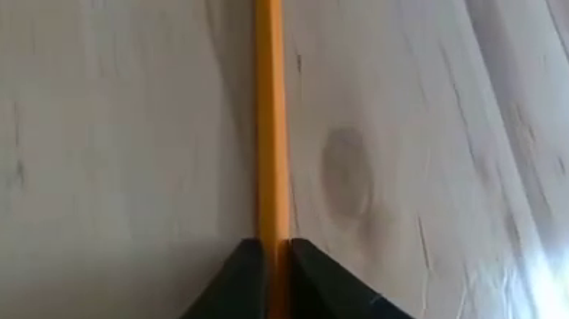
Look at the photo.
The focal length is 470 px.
How far does the point at (338, 188) lie from the point of view of this shot?
(A) 160 mm
(B) 101 mm
(C) 253 mm
(D) 400 mm
Answer: B
Is the point at (26, 137) or the orange pencil at (266, 88) the nearer one?
(A) the orange pencil at (266, 88)
(B) the point at (26, 137)
Answer: B
Does the point at (211, 198) fall at a range of less than 200 mm from the camera?
(A) Yes
(B) No
Answer: A
How far are the point at (211, 198) and the orange pencil at (266, 88) from each other?
(A) 57 mm
(B) 84 mm
(C) 39 mm
(D) 26 mm
Answer: D
What's the depth of the point at (332, 32) in this frame?
(A) 223 mm
(B) 437 mm
(C) 113 mm
(D) 857 mm
Answer: C
